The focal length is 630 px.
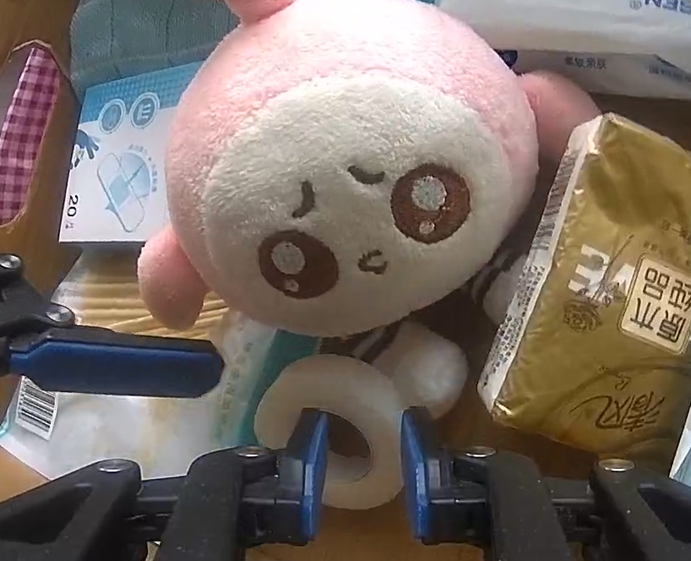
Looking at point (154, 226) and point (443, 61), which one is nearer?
point (443, 61)

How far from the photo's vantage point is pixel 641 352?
0.418 feet

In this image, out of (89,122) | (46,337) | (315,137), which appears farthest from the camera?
(89,122)

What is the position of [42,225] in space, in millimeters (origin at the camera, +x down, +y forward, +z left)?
(-24, 255, 133)

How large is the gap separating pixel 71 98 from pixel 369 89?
18.9 cm

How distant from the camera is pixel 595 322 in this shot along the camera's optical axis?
0.424ft

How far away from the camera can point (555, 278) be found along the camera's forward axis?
5.18 inches

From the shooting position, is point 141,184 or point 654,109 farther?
point 141,184

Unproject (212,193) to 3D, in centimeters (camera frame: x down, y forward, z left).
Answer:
(-1.9, 13.7, 2.9)

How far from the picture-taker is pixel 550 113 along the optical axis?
0.486 ft

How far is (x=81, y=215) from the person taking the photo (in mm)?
240

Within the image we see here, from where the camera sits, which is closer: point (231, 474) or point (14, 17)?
point (231, 474)

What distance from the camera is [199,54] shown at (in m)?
0.228

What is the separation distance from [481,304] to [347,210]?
6.0 cm

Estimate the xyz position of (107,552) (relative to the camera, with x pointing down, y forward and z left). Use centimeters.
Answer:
(3.4, 7.1, 3.0)

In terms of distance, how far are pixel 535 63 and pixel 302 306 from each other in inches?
3.48

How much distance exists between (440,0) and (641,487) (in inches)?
5.38

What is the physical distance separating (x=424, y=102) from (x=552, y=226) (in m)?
0.041

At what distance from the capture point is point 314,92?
0.125m

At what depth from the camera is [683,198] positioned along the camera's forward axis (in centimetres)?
12.7

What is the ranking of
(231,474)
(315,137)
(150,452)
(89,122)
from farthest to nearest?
(89,122)
(150,452)
(315,137)
(231,474)

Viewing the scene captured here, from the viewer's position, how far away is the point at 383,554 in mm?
186

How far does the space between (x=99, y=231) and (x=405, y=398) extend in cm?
13.8
